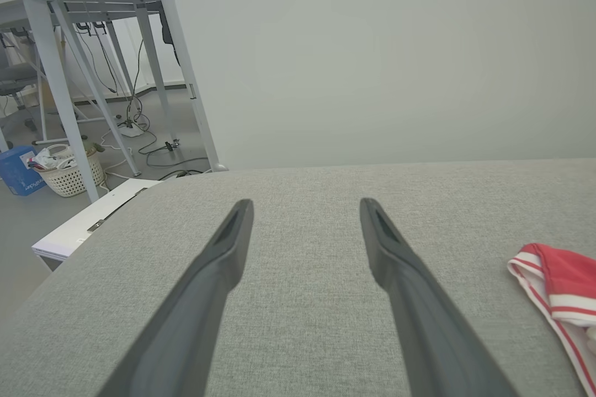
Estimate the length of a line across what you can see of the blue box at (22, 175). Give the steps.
Actual size ≈ 23.8 cm
Opposite edges: (10, 149), (30, 193)
Size in pixels = sqrt((30 - 10)^2 + (193 - 149)^2) = 48 px
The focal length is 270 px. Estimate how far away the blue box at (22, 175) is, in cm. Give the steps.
Depth = focal length * actual size / size in pixels = 270 * 23.8 / 48 = 133.9 cm
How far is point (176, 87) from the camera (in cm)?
269.2
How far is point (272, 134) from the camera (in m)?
0.669
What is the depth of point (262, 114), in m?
0.642
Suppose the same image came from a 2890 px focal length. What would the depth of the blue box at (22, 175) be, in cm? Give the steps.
Depth = focal length * actual size / size in pixels = 2890 * 23.8 / 48 = 1433.0 cm
